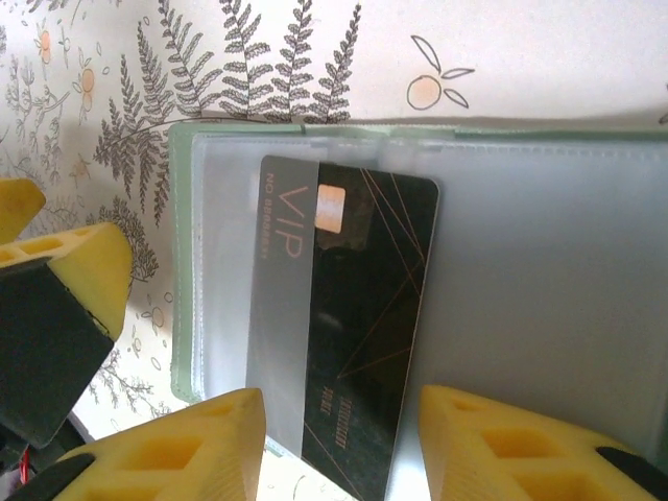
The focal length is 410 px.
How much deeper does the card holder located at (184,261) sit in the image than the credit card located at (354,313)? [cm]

4.9

